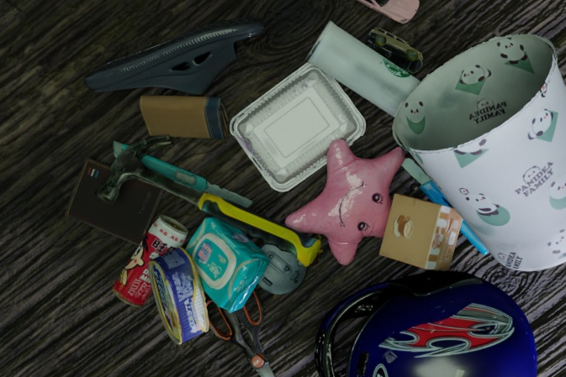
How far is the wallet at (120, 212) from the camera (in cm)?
114.9
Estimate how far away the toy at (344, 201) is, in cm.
113.4
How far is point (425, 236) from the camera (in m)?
1.080
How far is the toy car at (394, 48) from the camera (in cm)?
112.5
